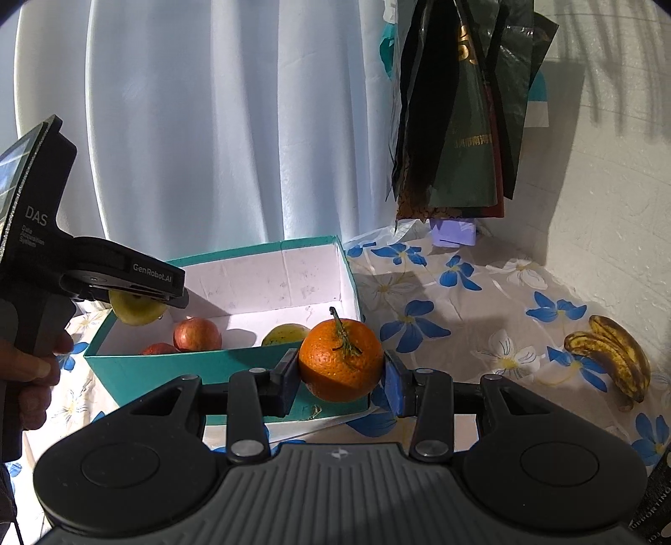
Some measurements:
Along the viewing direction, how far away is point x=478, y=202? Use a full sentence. The estimated depth of point x=478, y=202 from the camera is 34.6 cm.
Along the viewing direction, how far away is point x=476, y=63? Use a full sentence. The estimated depth of point x=476, y=63 from the camera is 26.8 cm.
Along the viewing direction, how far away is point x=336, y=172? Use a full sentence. The estimated depth of point x=336, y=172 from the camera is 55.3 cm.
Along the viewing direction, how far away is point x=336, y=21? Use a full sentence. The estimated depth of point x=336, y=21 from the camera is 39.8 cm.
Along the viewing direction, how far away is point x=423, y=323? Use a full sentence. The estimated depth of point x=423, y=323 from the camera is 40.5 cm.
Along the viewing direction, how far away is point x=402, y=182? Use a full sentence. The estimated depth of point x=402, y=182 from the camera is 38.1 cm.
